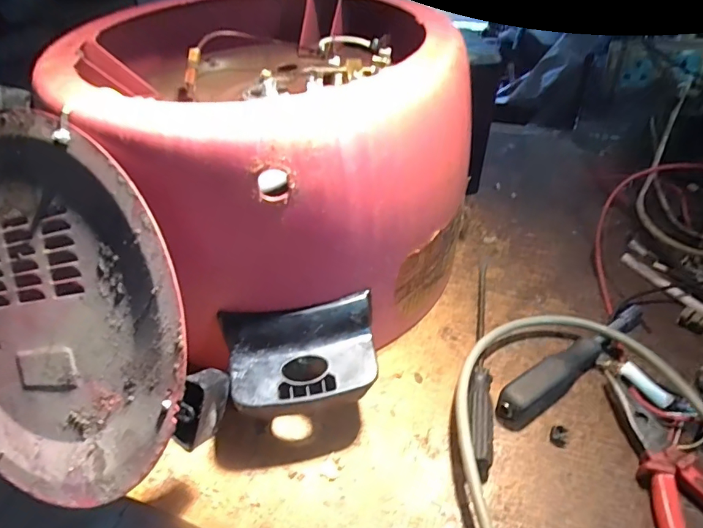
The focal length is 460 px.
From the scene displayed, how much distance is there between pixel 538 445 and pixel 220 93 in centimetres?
37.9

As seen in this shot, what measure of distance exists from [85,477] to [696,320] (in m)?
0.48

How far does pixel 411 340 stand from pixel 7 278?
30.1cm

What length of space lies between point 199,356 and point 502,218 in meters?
0.35

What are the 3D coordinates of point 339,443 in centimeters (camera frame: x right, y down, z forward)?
(-0.8, 13.0, 32.6)

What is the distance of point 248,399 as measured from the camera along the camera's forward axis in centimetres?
29.3

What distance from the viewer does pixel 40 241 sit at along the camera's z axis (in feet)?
0.96

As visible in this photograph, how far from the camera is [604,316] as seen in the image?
0.40 m

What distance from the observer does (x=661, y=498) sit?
0.28 metres

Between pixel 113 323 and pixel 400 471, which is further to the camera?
pixel 400 471

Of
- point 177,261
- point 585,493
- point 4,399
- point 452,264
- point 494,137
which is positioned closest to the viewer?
point 177,261

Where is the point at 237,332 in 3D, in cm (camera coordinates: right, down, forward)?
(-7.8, 4.7, 31.4)

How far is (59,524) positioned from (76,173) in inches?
44.67

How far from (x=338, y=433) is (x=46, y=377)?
0.20m

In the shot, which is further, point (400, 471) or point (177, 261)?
point (400, 471)

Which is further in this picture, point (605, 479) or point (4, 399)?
point (4, 399)

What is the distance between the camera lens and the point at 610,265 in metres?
0.45

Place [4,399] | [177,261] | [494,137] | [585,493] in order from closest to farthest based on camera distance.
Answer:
[177,261]
[585,493]
[4,399]
[494,137]

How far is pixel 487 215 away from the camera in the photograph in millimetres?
515

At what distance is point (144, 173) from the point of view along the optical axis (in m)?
0.26

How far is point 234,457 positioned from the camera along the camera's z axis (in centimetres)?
32.2

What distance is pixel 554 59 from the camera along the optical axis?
1497mm

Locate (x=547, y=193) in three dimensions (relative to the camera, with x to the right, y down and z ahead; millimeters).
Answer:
(232, -84, 542)
